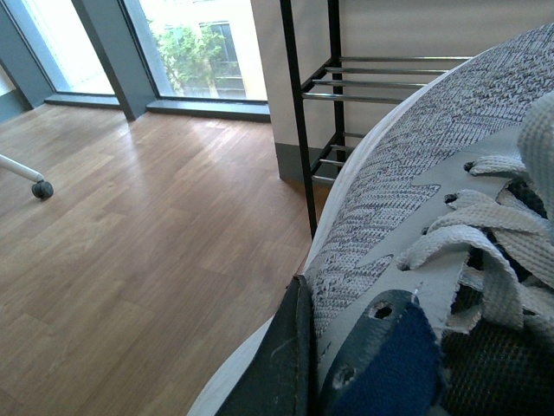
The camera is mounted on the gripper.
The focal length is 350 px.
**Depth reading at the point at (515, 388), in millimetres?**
76

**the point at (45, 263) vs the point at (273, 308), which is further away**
point at (45, 263)

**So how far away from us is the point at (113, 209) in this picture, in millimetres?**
1163

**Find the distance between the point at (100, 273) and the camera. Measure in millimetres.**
907

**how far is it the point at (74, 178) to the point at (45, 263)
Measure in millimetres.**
544

